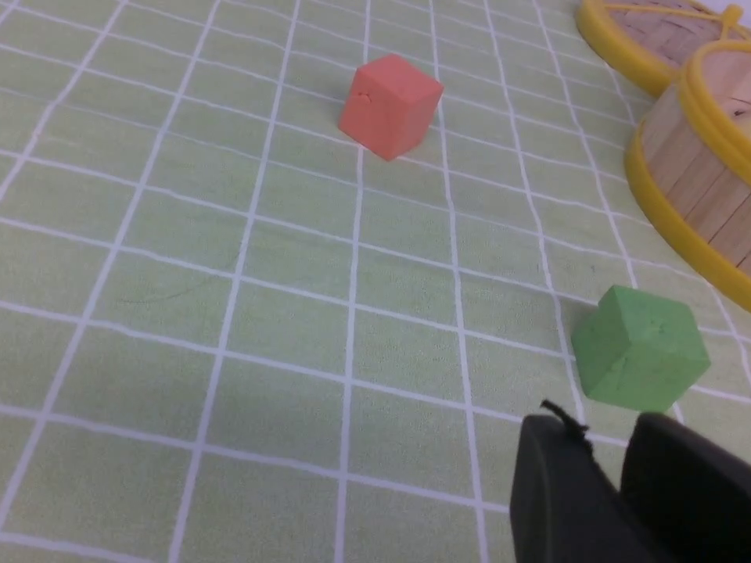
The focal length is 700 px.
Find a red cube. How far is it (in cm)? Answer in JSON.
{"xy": [395, 95], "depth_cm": 34.9}
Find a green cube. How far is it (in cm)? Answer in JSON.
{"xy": [642, 358], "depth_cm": 27.4}
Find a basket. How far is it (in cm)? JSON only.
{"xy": [732, 209], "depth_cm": 36.2}
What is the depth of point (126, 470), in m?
0.215
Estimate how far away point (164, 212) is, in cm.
29.7
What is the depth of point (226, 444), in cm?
23.0
